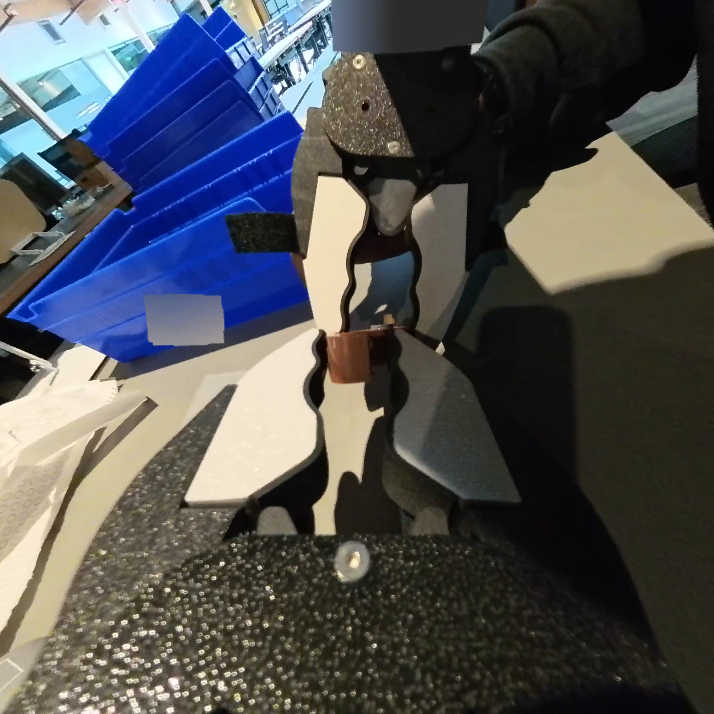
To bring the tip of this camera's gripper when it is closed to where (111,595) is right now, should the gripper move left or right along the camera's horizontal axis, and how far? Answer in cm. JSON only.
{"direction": "left", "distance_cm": 3.9}

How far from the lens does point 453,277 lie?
0.144m

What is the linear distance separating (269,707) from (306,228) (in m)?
0.156

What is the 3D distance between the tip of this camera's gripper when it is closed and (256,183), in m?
0.338

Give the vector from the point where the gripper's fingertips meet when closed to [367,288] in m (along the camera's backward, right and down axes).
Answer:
(-0.119, 0.010, -0.050)

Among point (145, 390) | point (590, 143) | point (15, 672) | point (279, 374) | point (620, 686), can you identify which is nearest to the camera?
point (620, 686)

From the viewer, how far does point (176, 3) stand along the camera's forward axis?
15.922 feet

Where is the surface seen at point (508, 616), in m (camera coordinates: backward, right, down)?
(-0.043, 0.022, 0.038)

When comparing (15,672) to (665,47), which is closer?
(15,672)

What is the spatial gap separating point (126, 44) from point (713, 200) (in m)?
8.110

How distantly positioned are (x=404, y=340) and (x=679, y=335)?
0.465 ft

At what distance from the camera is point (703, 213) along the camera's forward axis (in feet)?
0.776

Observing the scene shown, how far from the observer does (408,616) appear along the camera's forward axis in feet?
0.142

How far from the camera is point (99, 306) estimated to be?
0.901ft

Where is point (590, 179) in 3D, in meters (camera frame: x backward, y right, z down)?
(-0.231, 0.180, -0.137)

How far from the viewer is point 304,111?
92.3 cm

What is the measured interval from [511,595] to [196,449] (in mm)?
69

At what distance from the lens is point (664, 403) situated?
133 millimetres

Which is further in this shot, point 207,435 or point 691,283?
point 691,283

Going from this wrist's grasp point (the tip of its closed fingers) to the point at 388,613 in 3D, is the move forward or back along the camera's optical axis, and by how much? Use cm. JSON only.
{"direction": "back", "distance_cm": 9.9}

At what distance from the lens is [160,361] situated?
0.329 meters

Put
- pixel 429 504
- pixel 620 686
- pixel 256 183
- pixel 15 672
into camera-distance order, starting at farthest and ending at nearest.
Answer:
pixel 256 183, pixel 15 672, pixel 429 504, pixel 620 686

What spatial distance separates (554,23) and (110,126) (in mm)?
628

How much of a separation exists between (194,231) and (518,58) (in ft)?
0.829

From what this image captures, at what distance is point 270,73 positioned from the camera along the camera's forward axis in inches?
145.03

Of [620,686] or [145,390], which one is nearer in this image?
[620,686]

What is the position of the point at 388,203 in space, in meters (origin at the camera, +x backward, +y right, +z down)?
(-0.167, 0.018, -0.086)
